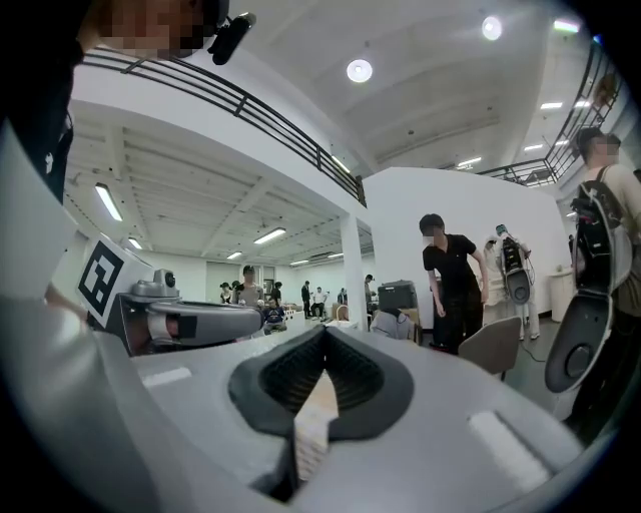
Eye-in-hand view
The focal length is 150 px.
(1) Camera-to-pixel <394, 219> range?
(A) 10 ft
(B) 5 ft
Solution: A
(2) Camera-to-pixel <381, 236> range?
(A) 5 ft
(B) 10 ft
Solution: B
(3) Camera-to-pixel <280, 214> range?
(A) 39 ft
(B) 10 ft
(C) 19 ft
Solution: B
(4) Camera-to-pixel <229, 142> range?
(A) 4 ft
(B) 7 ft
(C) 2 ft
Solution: A
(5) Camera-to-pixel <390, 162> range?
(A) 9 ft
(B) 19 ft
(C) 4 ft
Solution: B
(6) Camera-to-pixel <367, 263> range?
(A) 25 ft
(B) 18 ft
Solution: B
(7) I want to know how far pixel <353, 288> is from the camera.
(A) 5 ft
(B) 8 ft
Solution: B
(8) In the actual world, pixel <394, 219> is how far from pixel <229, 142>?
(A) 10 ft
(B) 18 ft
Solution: A
